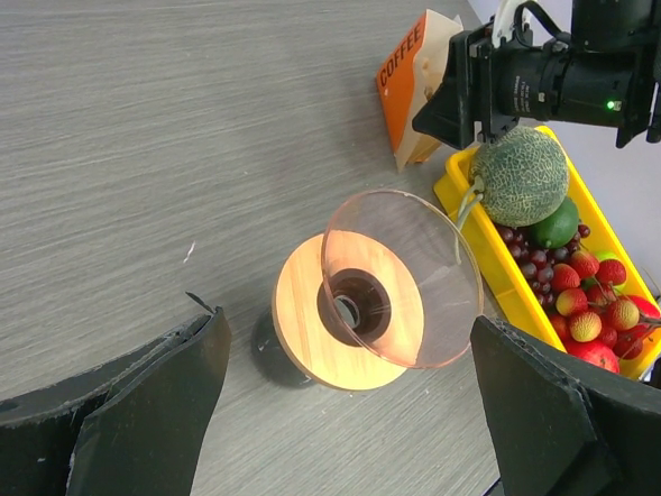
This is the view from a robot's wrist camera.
Query: How far does the TCP still need to travel forward to reach the level of the melon at (x=520, y=173)? [cm] Round it. Reply in plain English.
Result: Looking down the gripper's axis, the fingertips are behind the melon at (x=520, y=173) by 32 cm.
Query: How far is the yellow fruit tray at (x=522, y=309) laterally from where the fingertips are? [cm] Round it. Reply in plain English.
Result: For the fingers to line up with the yellow fruit tray at (x=522, y=309), the hand should shift 21 cm right.
Query: What's the remaining forward stroke to the yellow fruit tray at (x=522, y=309)? [cm] Round it. Reply in plain English.
Result: Along where the gripper points, the separation between its tips and the yellow fruit tray at (x=522, y=309) is 23 cm.
Query: Which side would I find the melon at (x=520, y=173) on relative to my fingers, left or right? Reply in plain English.
Result: With respect to the fingers, the melon at (x=520, y=173) is located on the right.
